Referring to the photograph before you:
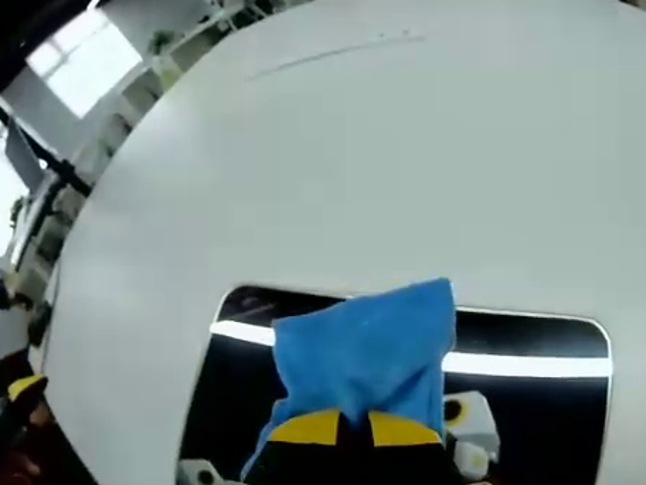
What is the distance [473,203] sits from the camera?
162mm

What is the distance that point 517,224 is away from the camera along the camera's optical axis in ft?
0.472

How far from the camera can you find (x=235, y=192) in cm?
26.1

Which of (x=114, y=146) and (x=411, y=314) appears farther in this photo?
(x=114, y=146)

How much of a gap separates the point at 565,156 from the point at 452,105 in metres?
0.103

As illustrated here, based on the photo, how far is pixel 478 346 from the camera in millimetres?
117

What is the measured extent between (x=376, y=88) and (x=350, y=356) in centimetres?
26.1

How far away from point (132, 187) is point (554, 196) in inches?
20.84

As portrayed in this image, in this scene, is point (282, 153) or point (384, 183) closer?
point (384, 183)

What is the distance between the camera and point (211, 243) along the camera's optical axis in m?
0.237

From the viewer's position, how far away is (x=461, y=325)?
0.126 meters

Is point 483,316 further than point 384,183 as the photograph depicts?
No

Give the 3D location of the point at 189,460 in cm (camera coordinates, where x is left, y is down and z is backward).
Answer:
(8.9, 13.5, -13.9)

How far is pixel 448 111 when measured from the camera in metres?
0.214

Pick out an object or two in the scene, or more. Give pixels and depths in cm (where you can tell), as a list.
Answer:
- white table (465, 143): 18.9 cm
- blue cleaning cloth (367, 348): 10.7 cm
- dark rectangular mirror (537, 420)

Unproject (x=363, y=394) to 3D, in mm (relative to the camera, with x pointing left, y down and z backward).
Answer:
(-15, 56, -99)

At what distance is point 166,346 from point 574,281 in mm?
276

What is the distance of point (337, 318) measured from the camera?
0.396ft
